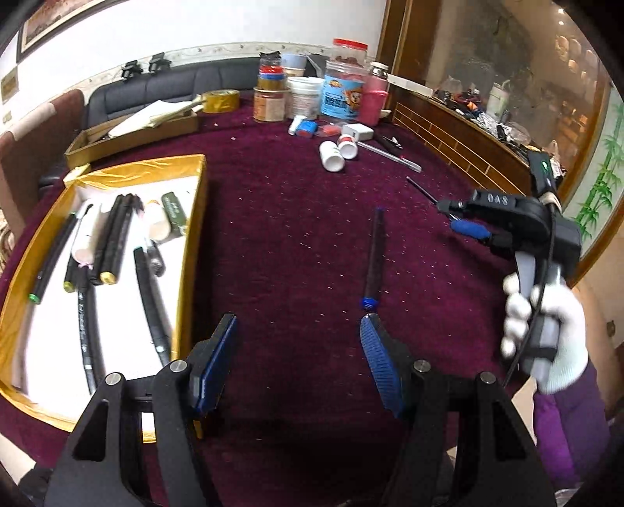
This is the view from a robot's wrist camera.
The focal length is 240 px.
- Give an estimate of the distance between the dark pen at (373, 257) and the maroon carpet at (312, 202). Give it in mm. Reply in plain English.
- 106 mm
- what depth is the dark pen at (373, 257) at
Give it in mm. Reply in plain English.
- Roughly 247 mm from the viewpoint.
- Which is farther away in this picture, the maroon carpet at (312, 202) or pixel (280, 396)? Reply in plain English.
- Farther: the maroon carpet at (312, 202)
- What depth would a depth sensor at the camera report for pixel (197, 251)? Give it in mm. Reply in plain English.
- Close to 211 mm.
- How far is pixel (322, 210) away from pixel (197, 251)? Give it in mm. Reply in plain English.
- They're about 155 mm apart.
